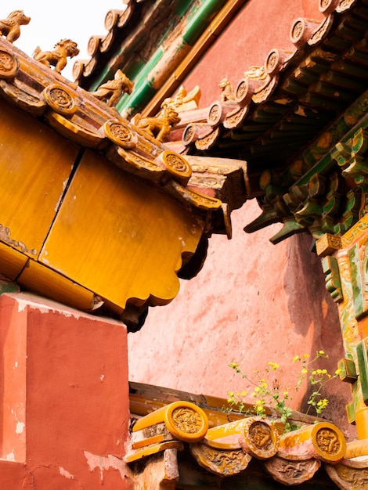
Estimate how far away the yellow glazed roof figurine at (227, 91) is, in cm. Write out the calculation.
Edge pixels: (224, 78), (229, 100)
Physical size ≈ 13.9 cm
Size in pixels = √((229 - 224)² + (100 - 78)²) = 23 px
Focal length ≈ 920 px
Distance from the camera = focal length · physical size / size in pixels = 920 · 13.9 / 23 = 556.0 cm
